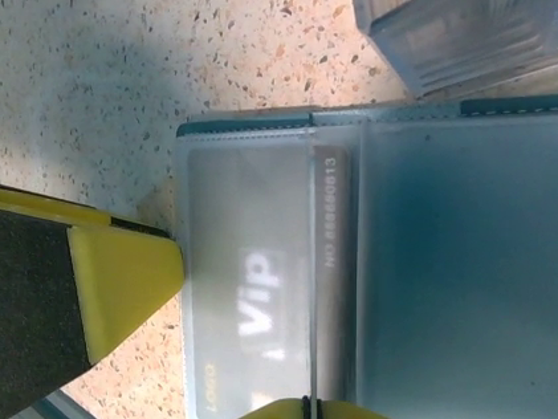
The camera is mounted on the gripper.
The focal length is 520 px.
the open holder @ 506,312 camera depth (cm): 10.3
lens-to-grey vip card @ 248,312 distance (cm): 15.9
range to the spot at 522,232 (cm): 10.1
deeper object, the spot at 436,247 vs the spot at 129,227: spot at 129,227
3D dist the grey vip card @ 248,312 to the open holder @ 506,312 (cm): 8.0
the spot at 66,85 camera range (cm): 23.6
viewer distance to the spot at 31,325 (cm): 12.7
